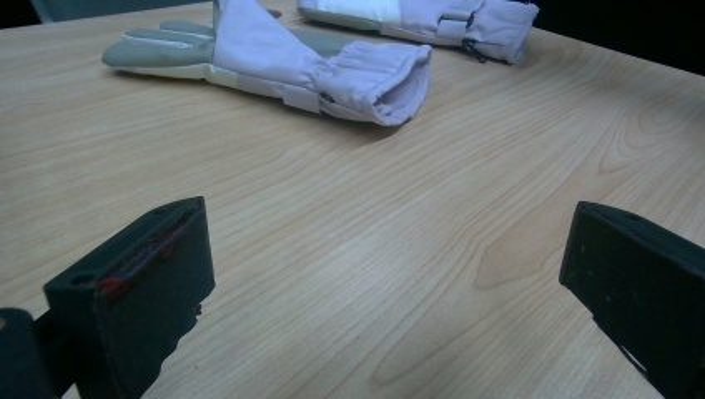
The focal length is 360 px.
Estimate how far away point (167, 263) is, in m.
0.070
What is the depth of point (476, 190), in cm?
19.9
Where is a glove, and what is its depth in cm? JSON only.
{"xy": [358, 80], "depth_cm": 22.3}
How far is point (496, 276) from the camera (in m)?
0.156
